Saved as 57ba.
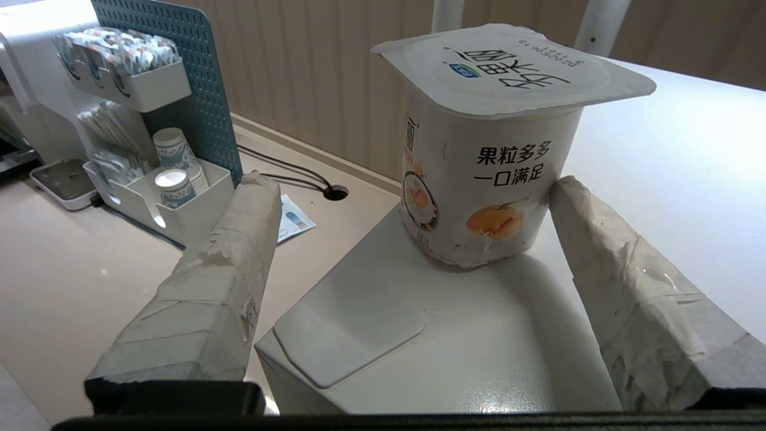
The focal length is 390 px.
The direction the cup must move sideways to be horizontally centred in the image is right.
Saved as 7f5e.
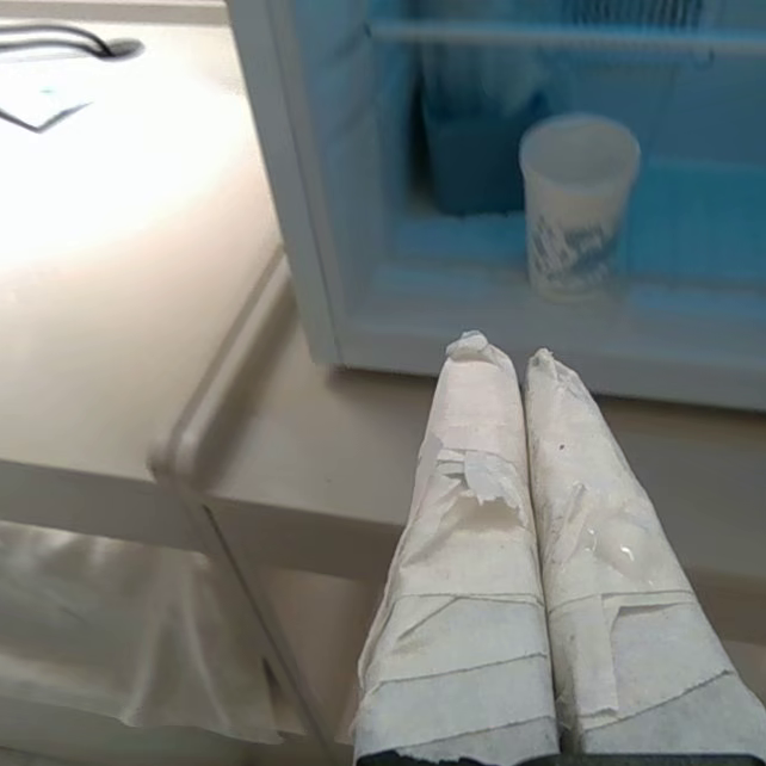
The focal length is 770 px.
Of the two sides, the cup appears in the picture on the right.
